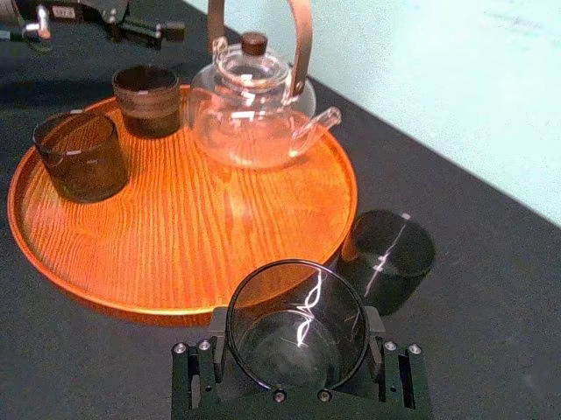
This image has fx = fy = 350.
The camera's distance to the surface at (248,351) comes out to 18.8cm.
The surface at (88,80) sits 48.2cm from the camera.
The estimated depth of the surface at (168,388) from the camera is 22.3cm.
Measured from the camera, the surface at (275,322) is 19.9cm away.
